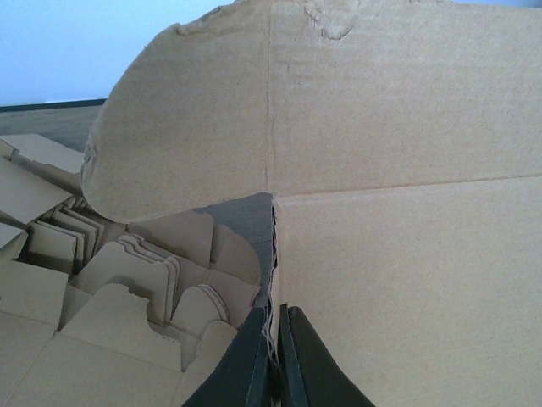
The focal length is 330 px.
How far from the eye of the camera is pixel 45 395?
226mm

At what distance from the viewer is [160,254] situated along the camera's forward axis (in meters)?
0.287

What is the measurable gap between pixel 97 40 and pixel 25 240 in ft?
0.793

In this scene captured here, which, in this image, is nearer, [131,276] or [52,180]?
[131,276]

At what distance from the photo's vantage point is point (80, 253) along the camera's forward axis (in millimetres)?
279

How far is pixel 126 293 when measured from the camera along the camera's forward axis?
25.7 centimetres

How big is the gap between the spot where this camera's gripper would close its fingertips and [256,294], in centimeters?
21.3

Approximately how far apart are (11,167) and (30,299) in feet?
0.434

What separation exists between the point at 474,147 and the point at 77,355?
0.963 ft

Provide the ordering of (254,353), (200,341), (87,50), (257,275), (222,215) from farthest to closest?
(87,50)
(222,215)
(257,275)
(200,341)
(254,353)

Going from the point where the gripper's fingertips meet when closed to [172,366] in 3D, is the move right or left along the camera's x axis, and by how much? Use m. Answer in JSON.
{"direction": "left", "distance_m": 0.078}

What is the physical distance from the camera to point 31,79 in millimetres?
398

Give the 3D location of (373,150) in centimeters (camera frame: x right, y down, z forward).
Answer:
(4.6, -2.6, 15.4)

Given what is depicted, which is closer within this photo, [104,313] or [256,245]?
[104,313]

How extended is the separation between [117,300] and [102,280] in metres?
0.029

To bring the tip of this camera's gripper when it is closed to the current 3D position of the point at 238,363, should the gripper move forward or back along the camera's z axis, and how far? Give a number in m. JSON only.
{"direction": "back", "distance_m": 0.033}

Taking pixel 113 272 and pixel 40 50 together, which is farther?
pixel 40 50

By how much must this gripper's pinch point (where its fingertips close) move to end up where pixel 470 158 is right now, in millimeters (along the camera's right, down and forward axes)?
(102, -60, 78)

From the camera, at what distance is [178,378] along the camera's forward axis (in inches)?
9.70

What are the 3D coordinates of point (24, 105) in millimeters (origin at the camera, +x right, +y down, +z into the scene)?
(-317, -128, 416)

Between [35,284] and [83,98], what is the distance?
28.0 centimetres

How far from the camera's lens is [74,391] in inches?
9.04

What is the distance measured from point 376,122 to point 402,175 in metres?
0.031

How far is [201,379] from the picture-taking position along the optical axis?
24.9cm

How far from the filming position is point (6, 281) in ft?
0.840

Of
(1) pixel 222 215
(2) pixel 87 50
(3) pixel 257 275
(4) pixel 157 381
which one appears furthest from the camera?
(2) pixel 87 50

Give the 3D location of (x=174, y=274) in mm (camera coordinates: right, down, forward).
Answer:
(-84, 57, 278)
